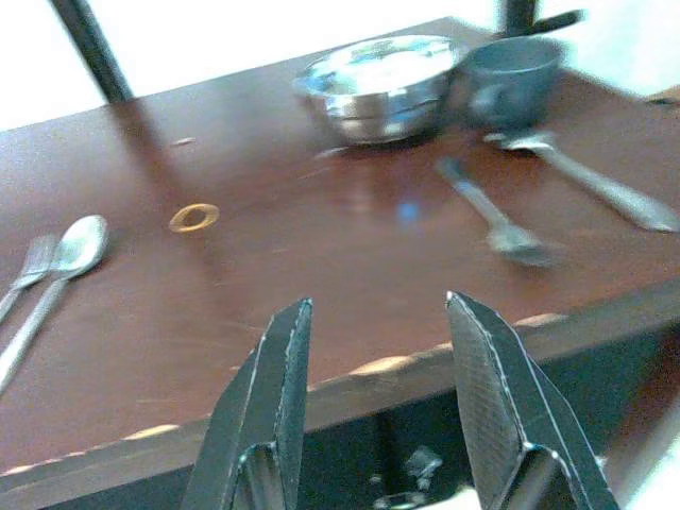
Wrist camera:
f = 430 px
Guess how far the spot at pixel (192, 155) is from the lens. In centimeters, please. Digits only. 52.3
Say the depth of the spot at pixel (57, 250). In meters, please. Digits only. 0.389
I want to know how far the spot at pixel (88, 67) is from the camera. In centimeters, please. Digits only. 80.8
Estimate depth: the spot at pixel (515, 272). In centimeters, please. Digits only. 27.3
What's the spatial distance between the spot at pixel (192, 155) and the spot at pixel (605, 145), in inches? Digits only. 17.1
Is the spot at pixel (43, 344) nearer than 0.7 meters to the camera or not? yes
